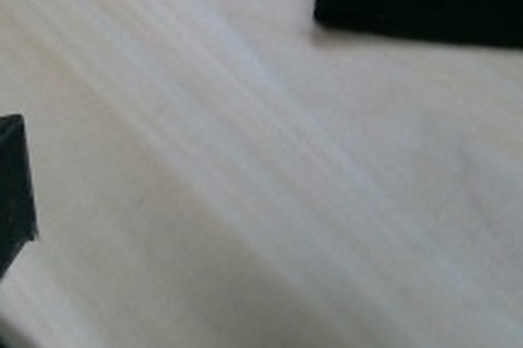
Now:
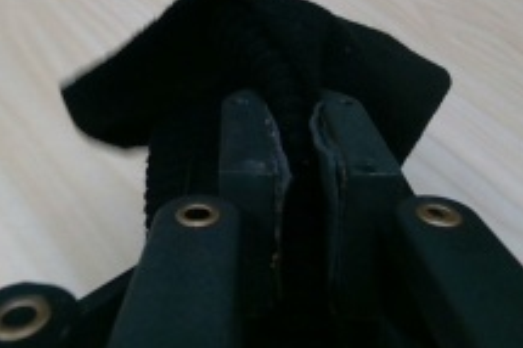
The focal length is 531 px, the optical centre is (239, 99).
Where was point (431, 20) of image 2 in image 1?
out of view
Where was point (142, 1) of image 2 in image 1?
out of view
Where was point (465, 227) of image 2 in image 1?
on the gripper
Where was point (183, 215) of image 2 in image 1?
on the gripper
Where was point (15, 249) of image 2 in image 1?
out of view
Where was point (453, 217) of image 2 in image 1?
on the gripper
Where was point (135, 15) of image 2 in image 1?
out of view
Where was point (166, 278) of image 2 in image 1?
on the gripper
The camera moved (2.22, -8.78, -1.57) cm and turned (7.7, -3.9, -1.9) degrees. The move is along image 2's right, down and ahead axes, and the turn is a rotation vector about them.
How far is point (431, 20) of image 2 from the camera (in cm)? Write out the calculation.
In image 1: out of view, so can't triangulate
Depth ≈ 28.6 cm
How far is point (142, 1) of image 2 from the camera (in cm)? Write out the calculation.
In image 1: out of view, so can't triangulate
Depth ≈ 30.7 cm
